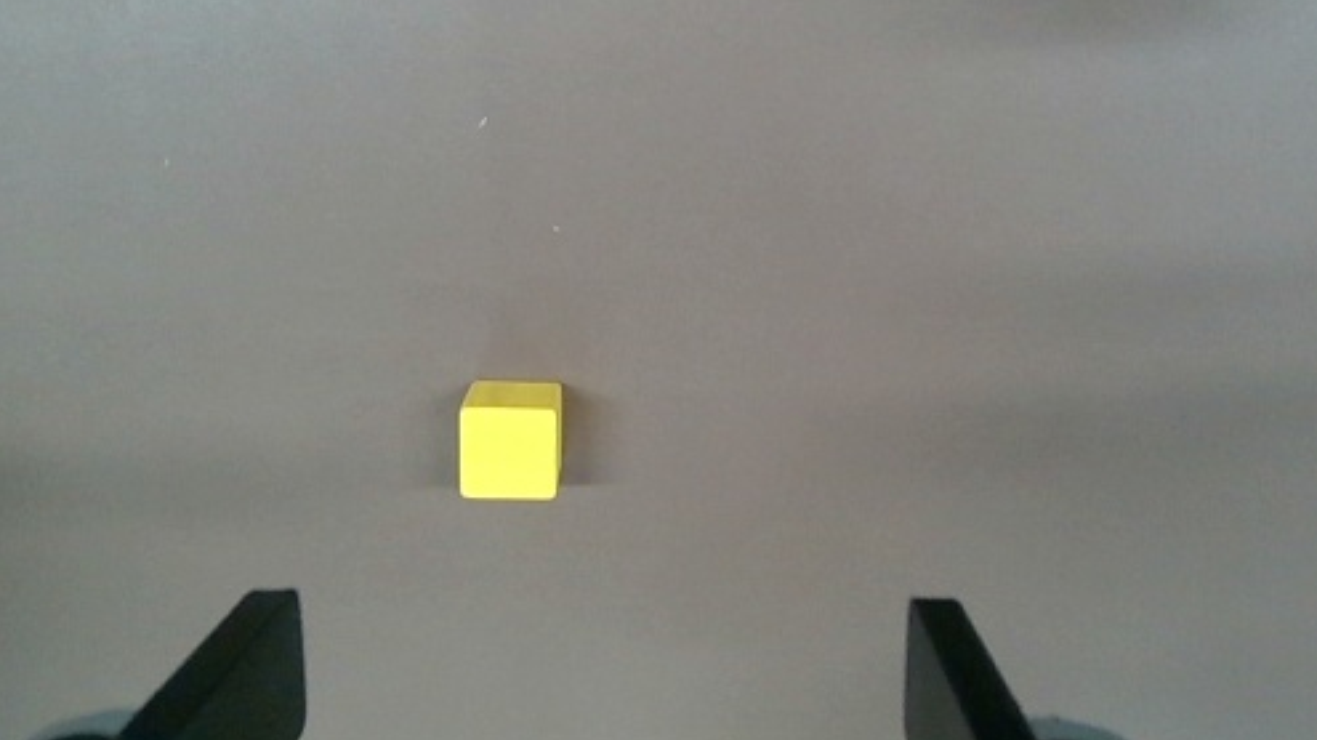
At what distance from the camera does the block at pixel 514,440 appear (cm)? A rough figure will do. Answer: 53 centimeters
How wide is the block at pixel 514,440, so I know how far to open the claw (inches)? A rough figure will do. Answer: 2 inches
